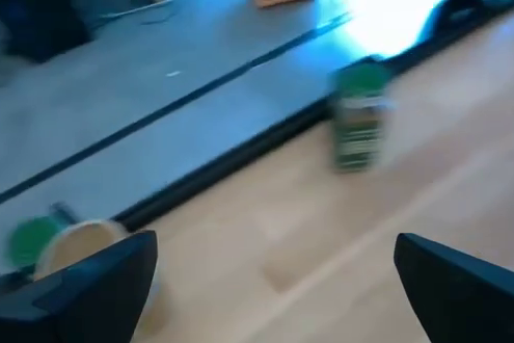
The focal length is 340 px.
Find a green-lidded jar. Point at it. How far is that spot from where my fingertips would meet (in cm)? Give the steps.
Where the fingertips would meet: pixel (268, 249), depth ~ 11.0 cm
Green-lidded jar: pixel (363, 78), depth ~ 30.4 cm
Forward = object depth - fingertip depth = 30.4 - 11.0 = 19.4 cm
Right of the fingertips ~ 10.5 cm
Down from the fingertips ~ -12.1 cm
Straight-line distance = sqrt(forward**2 + right**2 + down**2) = sqrt(19.4**2 + 10.5**2 + (-12.1)**2) = 25.2 cm
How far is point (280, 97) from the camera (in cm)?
174.8
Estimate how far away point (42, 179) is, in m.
1.61
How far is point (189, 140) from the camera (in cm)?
163.2
